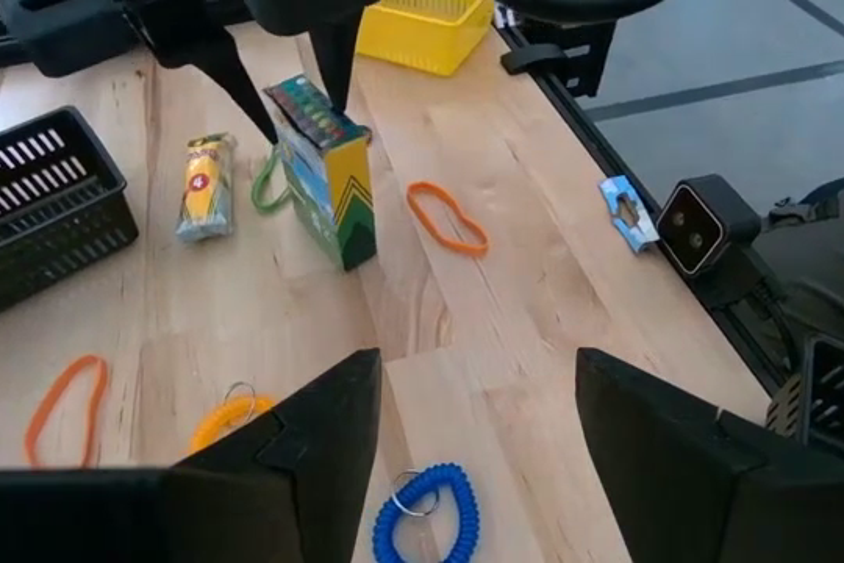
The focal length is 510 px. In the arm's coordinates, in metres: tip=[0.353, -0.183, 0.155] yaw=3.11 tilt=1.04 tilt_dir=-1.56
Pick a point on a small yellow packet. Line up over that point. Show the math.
Small yellow packet: at (207, 202)
Spot straight below the gripper: (483, 546)
Error right in the image ≈ -0.174 m
Error up in the image ≈ 0.203 m
Image right, in the arm's axes = (cos(yaw), sin(yaw)) = (cos(3.11), sin(3.11)) = (-1.000, 0.032)
Image up, in the arm's axes = (-sin(yaw), cos(yaw)) = (-0.032, -1.000)
Move = error right * image right + error up * image up = -0.174 * (-1.000, 0.032) + 0.203 * (-0.032, -1.000) = (0.168, -0.209) m
Target = tip + move = (0.353, -0.183) + (0.168, -0.209) = (0.521, -0.392) m
Length of the move = sqrt(0.168^2 + (-0.209)^2) = 0.268 m
Lined up already (within 0.02 m)? 0.268 >= 0.02, so no
